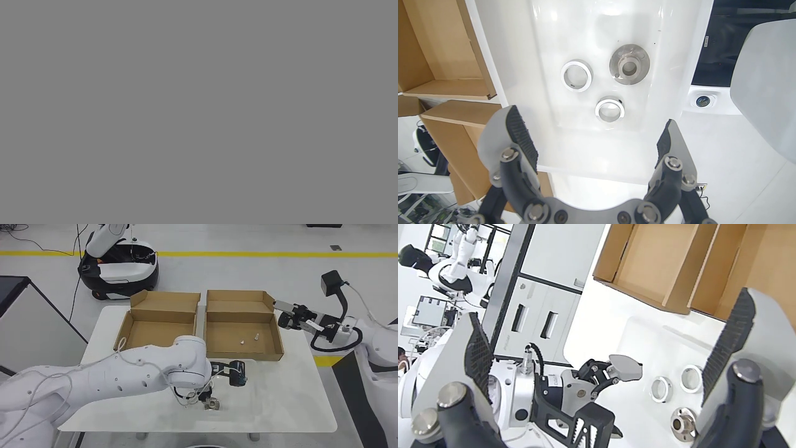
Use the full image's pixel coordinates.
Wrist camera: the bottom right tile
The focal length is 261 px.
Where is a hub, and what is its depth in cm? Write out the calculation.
Location: (683, 424)
Endpoints: (682, 441), (684, 407)
Size in pixels = √((684 - 682)² + (441 - 407)²) = 34 px
Physical size ≈ 5.7 cm
Depth = focal length × physical size / size in pixels = 261 × 5.7 / 34 = 43.8 cm
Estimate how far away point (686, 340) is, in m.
0.500
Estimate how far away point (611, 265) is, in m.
0.745
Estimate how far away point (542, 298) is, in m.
1.088
